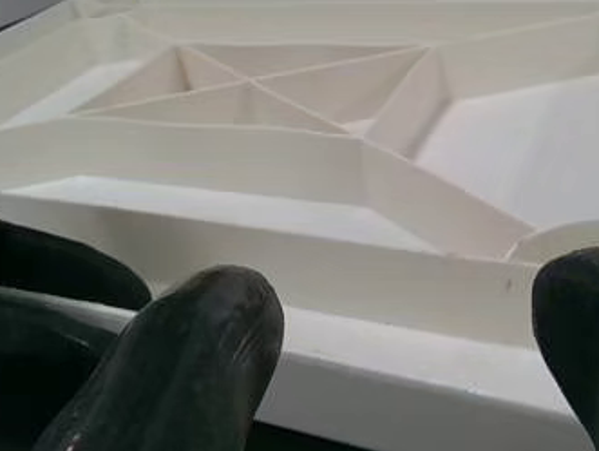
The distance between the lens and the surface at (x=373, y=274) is 19.9 centimeters.
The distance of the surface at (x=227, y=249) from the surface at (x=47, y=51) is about 27.6 centimeters.
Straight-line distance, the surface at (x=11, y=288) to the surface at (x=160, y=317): 16.3 centimeters.
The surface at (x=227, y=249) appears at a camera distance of 22.3 centimeters.
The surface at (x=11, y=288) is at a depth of 22.5 centimeters.
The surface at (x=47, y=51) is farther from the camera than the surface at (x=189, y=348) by 36.9 centimeters.
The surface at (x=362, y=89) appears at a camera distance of 33.3 centimeters.
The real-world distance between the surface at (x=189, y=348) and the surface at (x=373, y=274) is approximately 12.9 centimeters.
